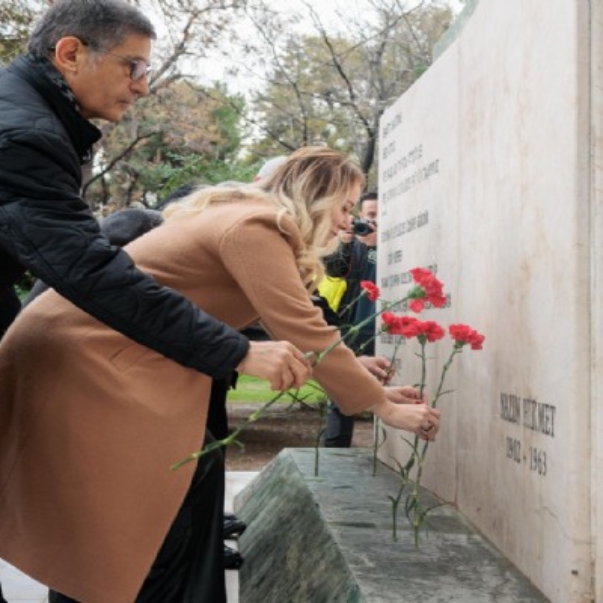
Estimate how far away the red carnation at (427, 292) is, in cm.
264.6
